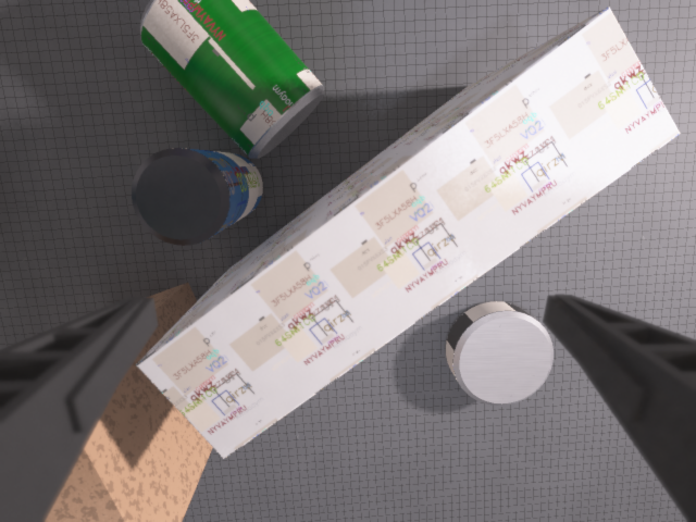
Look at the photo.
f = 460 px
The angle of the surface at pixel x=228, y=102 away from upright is 60 degrees.
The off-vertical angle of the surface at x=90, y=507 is 90 degrees.
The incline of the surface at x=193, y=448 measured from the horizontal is 90 degrees.
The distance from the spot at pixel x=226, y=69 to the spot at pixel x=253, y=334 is 0.180m.
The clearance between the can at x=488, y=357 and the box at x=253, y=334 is 0.094m.
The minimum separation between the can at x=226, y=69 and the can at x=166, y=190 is 0.005m.
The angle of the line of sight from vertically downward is 12 degrees.
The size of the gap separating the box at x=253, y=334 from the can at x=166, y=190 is 0.026m.
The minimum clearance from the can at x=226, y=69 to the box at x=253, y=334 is 0.053m.
